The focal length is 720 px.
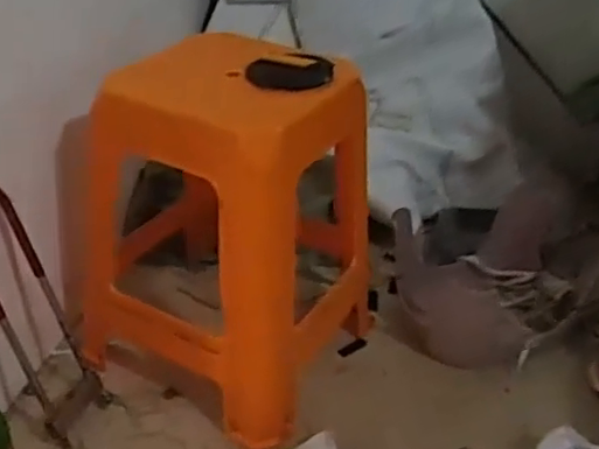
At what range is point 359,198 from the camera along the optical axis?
1.09 metres

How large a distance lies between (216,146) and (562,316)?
2.457ft

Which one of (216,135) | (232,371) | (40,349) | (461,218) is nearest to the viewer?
(216,135)

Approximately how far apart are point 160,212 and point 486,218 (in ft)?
1.97

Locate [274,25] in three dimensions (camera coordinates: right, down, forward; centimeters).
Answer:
(-5.0, -40.1, 145.6)

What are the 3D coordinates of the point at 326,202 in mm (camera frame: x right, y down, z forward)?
(48, -40, 1326)

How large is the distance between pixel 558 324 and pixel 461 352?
0.578 ft

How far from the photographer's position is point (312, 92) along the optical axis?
35.85 inches

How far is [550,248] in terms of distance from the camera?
4.118 ft

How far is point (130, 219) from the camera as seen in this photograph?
1332mm

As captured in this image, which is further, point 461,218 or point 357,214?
point 461,218

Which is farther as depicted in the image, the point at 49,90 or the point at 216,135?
the point at 49,90

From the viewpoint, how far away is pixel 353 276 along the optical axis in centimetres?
113.8

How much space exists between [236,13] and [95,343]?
742 millimetres

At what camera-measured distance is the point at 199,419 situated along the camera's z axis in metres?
1.04

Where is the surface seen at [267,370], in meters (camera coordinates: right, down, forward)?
(-0.043, 0.199, 0.986)

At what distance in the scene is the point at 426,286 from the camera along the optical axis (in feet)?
4.26

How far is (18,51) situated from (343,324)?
66.6 cm

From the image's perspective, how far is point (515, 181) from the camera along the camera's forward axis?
1500 mm

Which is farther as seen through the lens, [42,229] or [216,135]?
[42,229]

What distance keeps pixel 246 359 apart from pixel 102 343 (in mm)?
283

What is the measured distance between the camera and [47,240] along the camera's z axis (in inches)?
43.08

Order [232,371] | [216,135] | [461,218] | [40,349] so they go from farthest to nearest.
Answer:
[461,218] > [40,349] > [232,371] > [216,135]
